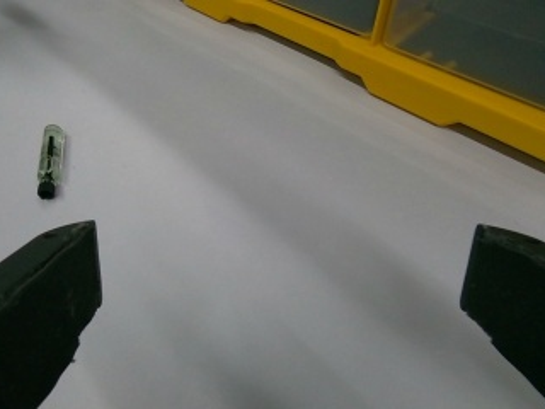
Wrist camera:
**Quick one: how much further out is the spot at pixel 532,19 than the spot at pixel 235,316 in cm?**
2.8 cm.

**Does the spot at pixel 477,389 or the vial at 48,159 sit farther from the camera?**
The vial at 48,159.

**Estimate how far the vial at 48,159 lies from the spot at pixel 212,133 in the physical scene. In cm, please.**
9.2 cm.

